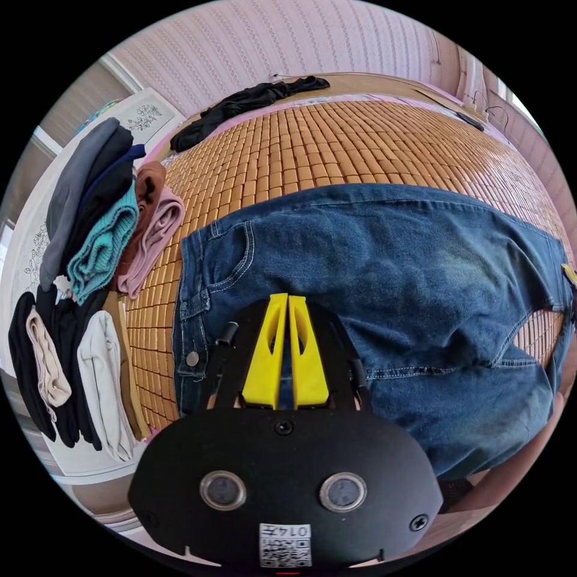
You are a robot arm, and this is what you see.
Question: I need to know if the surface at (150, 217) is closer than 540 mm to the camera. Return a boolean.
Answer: true

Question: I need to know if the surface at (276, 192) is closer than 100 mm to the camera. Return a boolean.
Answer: false

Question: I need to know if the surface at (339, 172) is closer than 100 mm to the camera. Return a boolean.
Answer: false

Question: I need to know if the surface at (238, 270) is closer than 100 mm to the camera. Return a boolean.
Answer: false

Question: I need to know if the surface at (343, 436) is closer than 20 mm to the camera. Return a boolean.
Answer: false

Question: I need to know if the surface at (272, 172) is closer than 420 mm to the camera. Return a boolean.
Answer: true

